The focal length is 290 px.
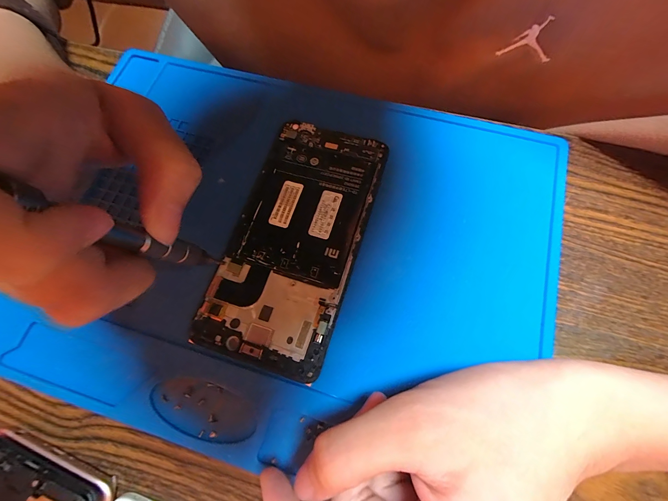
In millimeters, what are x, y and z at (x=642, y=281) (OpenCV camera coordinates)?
(171, 17, 162)

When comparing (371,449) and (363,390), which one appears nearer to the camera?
(371,449)

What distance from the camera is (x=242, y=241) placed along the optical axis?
0.17 m

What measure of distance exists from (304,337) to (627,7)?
22.7 centimetres

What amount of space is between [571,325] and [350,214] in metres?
0.13

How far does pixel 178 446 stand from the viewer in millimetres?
146

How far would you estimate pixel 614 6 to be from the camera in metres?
0.14

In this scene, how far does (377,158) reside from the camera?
0.596 ft

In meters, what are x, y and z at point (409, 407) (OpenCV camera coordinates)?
(0.025, 0.052, 0.098)

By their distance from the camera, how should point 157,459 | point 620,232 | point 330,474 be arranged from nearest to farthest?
point 330,474 → point 157,459 → point 620,232

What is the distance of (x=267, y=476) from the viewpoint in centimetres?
11.6

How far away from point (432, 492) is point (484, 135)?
200mm

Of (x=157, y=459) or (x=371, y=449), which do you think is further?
(x=157, y=459)

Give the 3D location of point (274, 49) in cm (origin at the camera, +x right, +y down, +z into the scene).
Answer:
(-4.9, -16.7, 24.3)

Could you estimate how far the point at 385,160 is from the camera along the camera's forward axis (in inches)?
7.23

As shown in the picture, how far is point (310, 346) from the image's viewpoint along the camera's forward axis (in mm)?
150

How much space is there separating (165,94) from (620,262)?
1.031 feet

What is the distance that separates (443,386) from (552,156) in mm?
167

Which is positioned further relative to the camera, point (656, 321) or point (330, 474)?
point (656, 321)

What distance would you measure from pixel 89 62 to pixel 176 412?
259 millimetres

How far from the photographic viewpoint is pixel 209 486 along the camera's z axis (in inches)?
5.48

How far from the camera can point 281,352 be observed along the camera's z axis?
0.15 metres

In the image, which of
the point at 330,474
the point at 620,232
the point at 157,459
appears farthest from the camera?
the point at 620,232
